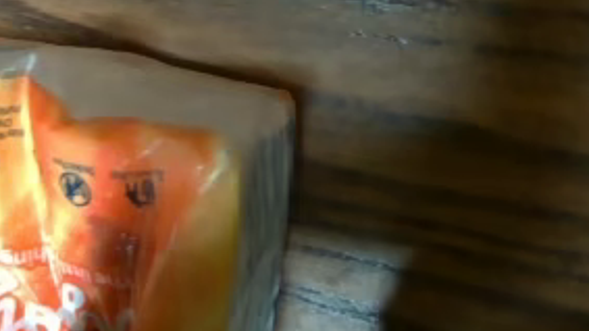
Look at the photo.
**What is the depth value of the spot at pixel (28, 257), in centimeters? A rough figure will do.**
Somewhere near 9 centimeters.

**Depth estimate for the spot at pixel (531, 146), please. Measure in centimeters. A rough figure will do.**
The depth is 9 centimeters.

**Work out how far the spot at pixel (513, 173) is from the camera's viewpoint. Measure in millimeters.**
Close to 88 millimeters.

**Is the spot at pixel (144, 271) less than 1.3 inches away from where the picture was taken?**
No.

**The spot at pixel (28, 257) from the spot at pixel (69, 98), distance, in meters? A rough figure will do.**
My estimate is 0.02 meters.

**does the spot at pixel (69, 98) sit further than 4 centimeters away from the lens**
Yes.

